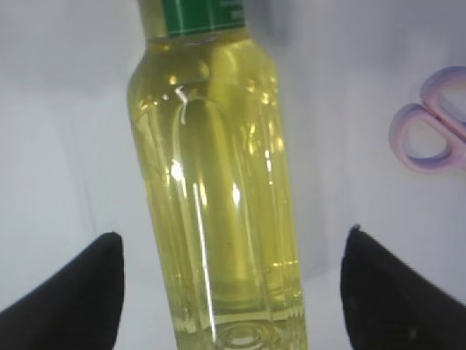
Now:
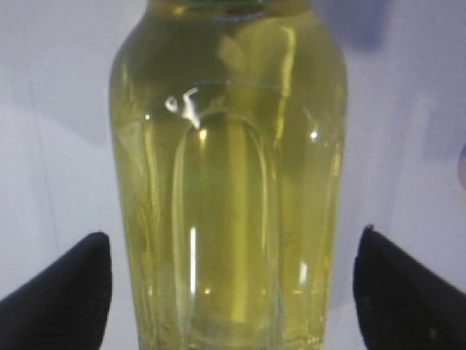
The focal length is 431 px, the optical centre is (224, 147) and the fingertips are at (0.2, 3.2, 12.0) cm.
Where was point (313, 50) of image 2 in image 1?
[252, 58]
